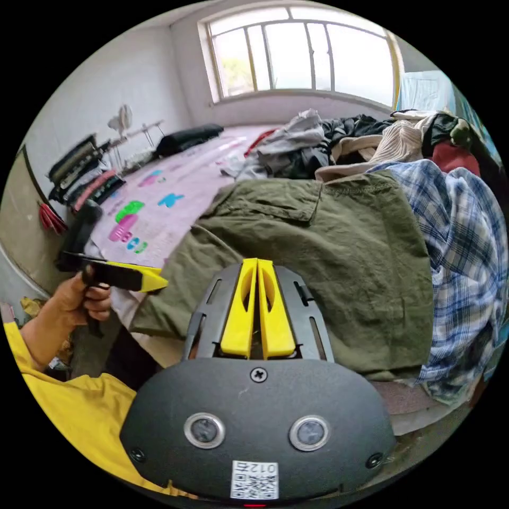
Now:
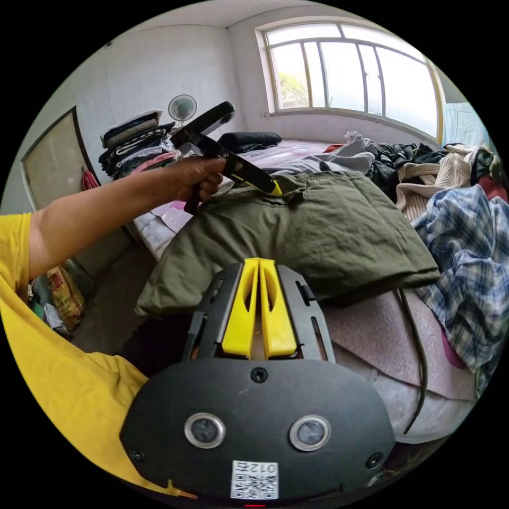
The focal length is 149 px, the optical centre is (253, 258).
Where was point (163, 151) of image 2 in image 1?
[103, 171]
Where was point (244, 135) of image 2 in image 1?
[182, 134]
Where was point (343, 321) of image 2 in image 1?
hidden
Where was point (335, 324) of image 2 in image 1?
hidden
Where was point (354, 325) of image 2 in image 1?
hidden
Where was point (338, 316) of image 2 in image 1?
hidden
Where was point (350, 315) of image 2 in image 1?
hidden
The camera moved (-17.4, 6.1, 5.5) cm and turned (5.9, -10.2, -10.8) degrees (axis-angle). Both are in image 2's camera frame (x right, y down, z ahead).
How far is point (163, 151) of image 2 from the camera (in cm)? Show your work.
In image 1: (103, 171)
Lens distortion: too large to triangulate
Estimated depth ~ 87.5 cm
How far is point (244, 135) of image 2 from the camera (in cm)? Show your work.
In image 1: (182, 134)
Lens distortion: too large to triangulate
Estimated depth ~ 121.7 cm
